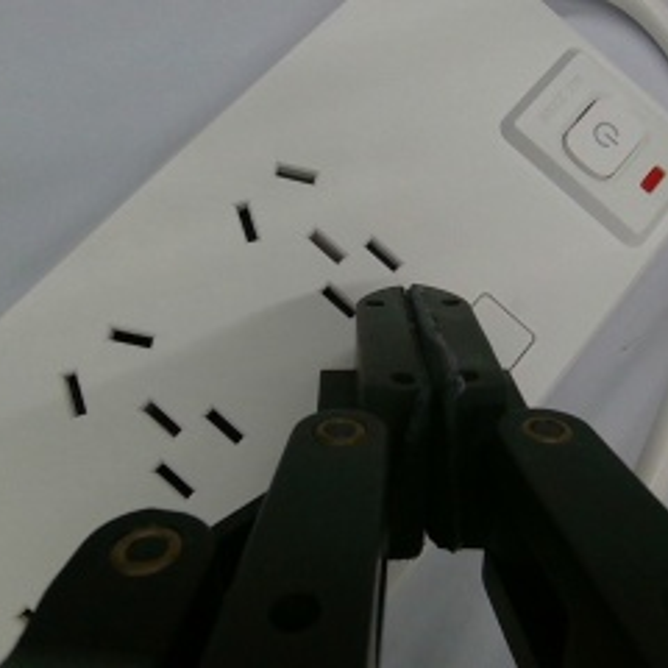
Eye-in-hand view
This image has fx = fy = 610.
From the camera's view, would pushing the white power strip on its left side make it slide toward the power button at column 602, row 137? yes
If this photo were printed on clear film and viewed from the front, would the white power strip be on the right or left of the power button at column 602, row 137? left
